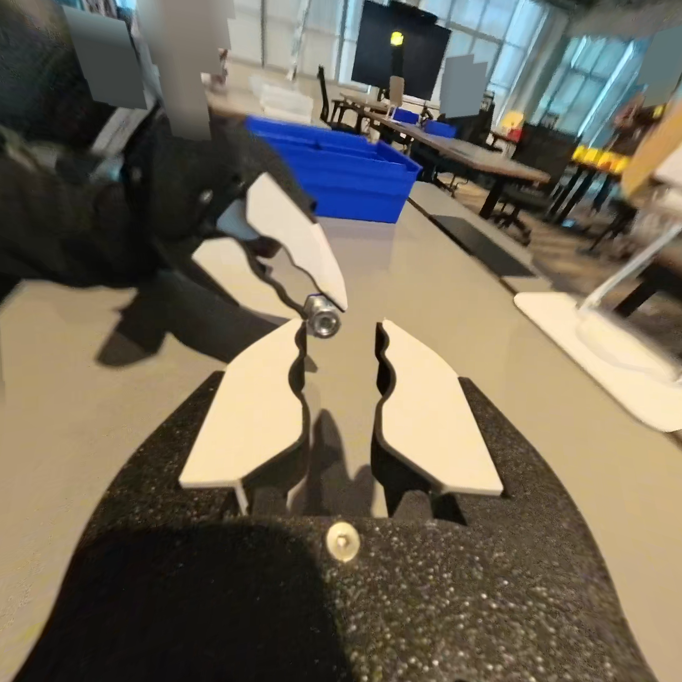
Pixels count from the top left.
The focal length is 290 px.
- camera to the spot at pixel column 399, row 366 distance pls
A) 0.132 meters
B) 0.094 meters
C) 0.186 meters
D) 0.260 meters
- B
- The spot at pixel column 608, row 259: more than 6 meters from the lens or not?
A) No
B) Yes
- A
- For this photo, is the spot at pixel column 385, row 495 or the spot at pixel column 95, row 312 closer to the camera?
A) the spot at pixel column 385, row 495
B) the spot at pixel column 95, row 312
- A
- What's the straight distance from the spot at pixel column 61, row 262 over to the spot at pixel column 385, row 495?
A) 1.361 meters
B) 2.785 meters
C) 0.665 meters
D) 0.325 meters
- D
